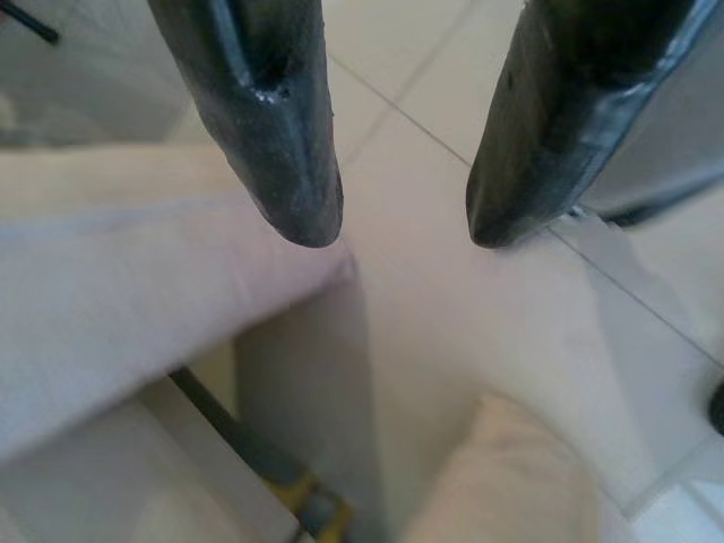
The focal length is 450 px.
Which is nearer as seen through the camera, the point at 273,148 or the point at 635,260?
the point at 273,148

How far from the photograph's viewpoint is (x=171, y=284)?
15.31 inches

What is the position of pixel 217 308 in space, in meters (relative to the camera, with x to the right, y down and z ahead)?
(-0.137, 0.028, 0.425)

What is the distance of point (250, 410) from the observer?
868mm

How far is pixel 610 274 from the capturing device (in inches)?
23.66

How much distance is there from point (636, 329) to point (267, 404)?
0.634m

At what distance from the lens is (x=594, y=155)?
62 millimetres

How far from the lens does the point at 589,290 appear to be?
609 mm

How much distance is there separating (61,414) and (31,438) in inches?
0.87

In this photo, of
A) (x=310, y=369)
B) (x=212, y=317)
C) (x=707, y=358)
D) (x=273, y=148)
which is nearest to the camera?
(x=273, y=148)

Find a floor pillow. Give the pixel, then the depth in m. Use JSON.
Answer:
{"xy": [522, 481], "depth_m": 0.433}

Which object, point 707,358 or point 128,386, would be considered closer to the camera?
point 128,386

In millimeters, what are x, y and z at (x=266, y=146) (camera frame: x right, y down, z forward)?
(-13, -18, 61)

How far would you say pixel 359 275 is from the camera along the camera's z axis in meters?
0.733

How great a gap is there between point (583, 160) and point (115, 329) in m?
0.362

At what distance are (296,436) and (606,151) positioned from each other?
0.875 meters

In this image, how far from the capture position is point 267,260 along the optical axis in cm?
48.1

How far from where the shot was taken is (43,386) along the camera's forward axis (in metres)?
0.304
